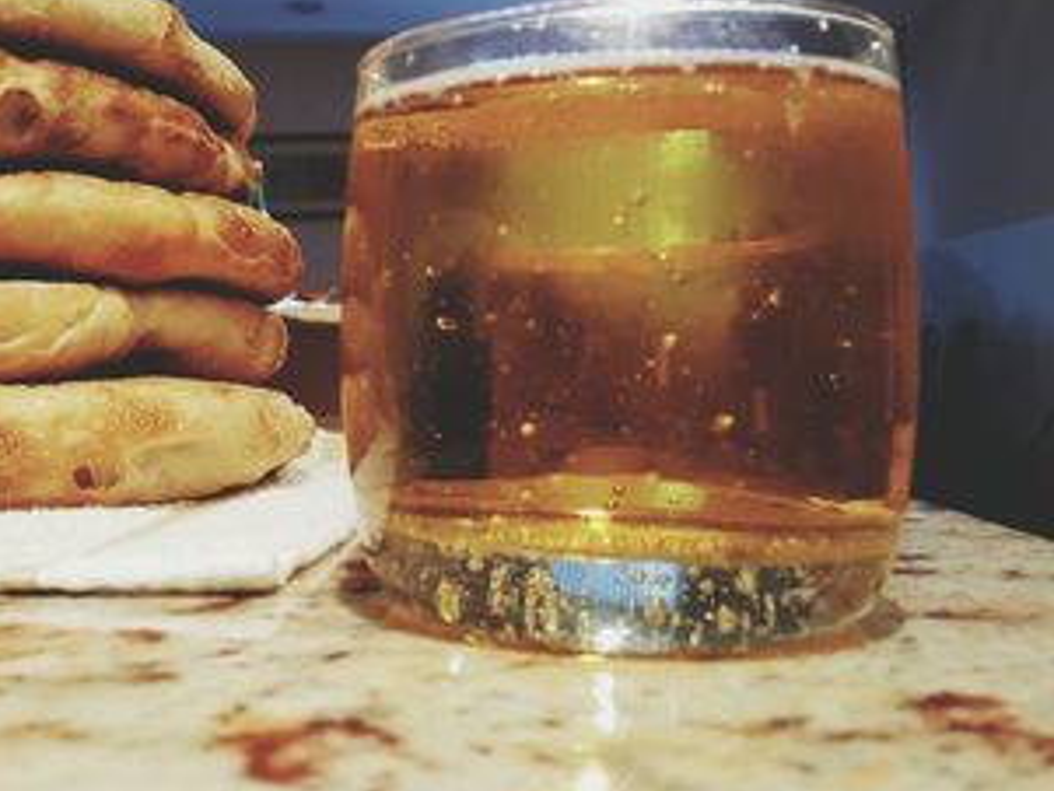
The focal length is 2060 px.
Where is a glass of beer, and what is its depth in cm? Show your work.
Pixel: (635, 323)
Edges: (621, 652), (642, 1)
Size in the image = sqrt((642 - 621)**2 + (652 - 1)**2) = 651 px
Actual size ~ 9.2 cm
Distance from the camera = focal length * actual size / size in the image = 2060 * 9.2 / 651 = 29.1 cm
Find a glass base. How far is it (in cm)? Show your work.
Pixel: (625, 600)
Edges: (379, 579), (870, 607)
Size in the image = sqrt((870 - 379)**2 + (607 - 579)**2) = 492 px
Actual size ~ 6.7 cm
Distance from the camera = focal length * actual size / size in the image = 2060 * 6.7 / 492 = 28.1 cm
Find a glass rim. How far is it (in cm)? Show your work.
Pixel: (632, 5)
Edges: (358, 61), (891, 26)
Size in the image = sqrt((891 - 358)**2 + (61 - 26)**2) = 534 px
Actual size ~ 7.9 cm
Distance from the camera = focal length * actual size / size in the image = 2060 * 7.9 / 534 = 30.5 cm
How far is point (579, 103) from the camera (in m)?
0.290
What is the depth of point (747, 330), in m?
0.285
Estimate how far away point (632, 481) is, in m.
0.285
